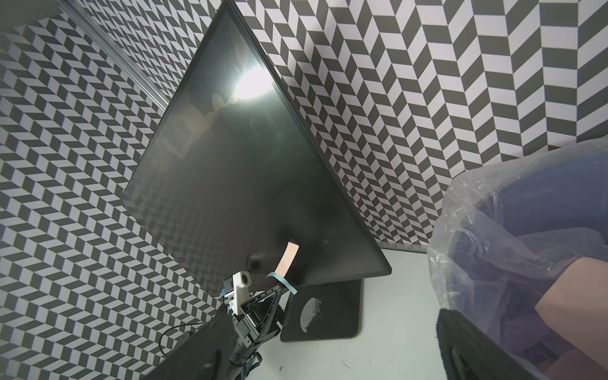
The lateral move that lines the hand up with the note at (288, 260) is two inches left.
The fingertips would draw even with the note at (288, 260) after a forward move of nine inches.
